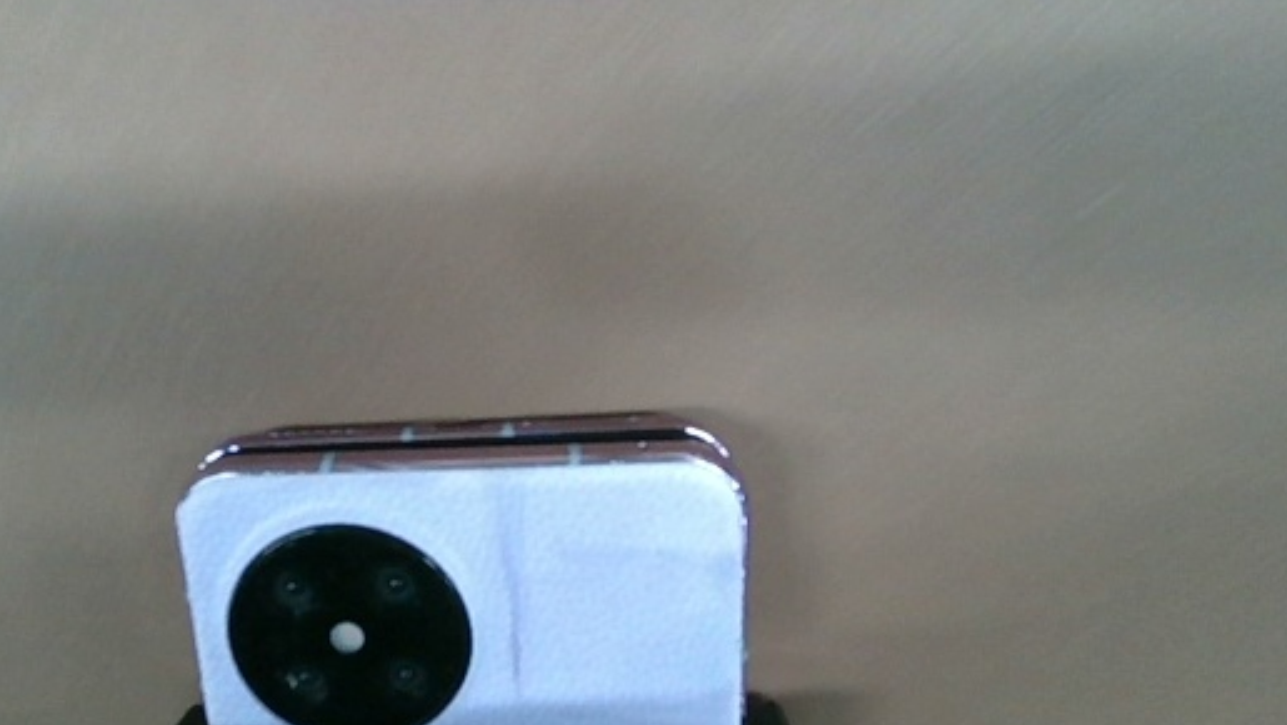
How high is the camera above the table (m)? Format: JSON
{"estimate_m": 0.132}
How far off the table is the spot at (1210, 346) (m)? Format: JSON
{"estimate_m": 0.000}
